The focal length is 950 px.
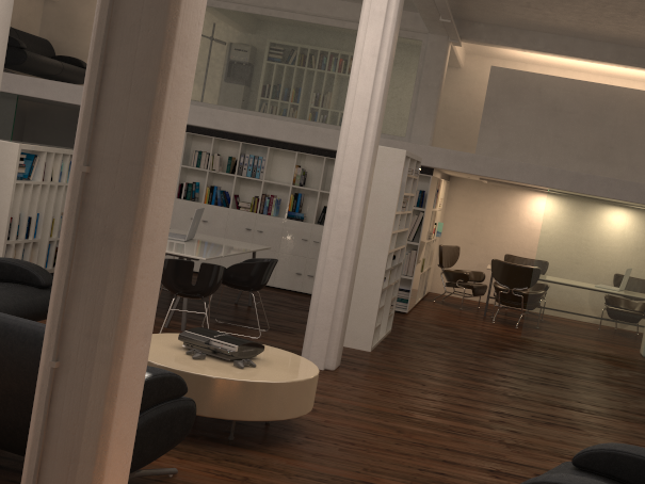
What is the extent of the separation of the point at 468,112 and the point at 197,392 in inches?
573

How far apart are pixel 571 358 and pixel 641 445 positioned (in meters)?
5.11

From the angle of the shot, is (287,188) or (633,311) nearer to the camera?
(633,311)

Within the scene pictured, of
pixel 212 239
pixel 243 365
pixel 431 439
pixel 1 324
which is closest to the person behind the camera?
pixel 1 324

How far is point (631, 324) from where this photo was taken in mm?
15844

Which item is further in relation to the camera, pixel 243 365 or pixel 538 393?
pixel 538 393

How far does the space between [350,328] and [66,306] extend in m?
8.10

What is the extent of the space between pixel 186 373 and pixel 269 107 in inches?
431

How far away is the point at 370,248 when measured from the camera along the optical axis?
12460 mm

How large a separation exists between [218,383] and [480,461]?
8.16 ft

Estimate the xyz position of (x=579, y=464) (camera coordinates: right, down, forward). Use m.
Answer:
(1.70, 1.48, 6.16)

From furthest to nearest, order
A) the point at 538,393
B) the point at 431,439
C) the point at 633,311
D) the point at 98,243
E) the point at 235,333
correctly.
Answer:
the point at 633,311 → the point at 235,333 → the point at 538,393 → the point at 431,439 → the point at 98,243

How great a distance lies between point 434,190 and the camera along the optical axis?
17.4 metres

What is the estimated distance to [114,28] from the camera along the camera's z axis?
179 inches

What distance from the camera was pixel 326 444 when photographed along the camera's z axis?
797 cm

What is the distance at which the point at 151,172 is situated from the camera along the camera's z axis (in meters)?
4.59

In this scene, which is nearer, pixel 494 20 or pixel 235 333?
pixel 235 333

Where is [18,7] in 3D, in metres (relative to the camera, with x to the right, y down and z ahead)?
(-6.70, -5.19, 21.58)

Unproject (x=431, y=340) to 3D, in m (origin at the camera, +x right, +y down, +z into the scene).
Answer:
(1.65, 1.50, 14.27)

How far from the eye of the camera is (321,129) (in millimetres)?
16401

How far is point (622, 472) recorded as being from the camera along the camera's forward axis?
600 cm

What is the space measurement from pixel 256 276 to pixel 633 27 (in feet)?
23.9

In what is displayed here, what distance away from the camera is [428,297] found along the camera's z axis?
1978 centimetres
